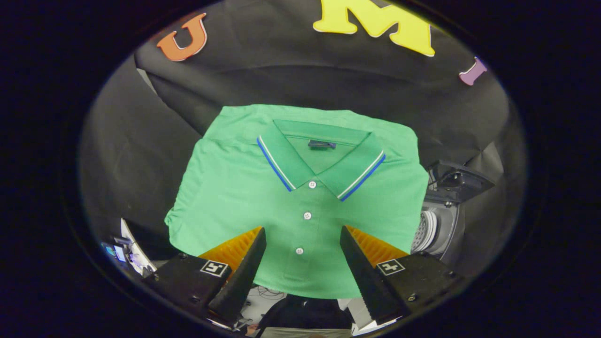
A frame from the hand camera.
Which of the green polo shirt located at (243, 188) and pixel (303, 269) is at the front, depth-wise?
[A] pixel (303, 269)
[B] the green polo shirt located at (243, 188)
A

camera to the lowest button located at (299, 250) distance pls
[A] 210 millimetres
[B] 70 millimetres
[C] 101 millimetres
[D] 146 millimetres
D

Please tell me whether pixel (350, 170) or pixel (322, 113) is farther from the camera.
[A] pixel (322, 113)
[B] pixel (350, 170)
A

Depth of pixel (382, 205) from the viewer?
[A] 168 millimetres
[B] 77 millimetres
A

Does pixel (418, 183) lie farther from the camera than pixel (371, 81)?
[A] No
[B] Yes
A

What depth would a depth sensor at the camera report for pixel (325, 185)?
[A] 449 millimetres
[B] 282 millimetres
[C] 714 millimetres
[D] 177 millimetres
D

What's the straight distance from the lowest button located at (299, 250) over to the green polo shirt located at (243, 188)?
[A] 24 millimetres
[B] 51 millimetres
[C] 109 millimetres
C

